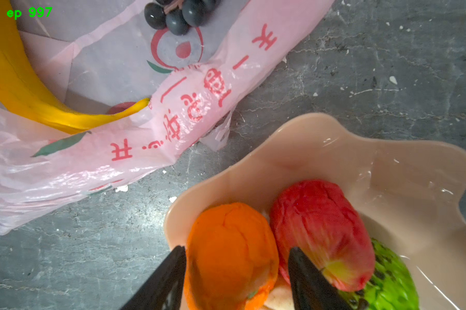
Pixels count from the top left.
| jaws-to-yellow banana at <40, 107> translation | left by 15.9 centimeters, up by 5.7 centimeters and forward by 8.4 centimeters |
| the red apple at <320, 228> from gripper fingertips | 5.1 centimeters |
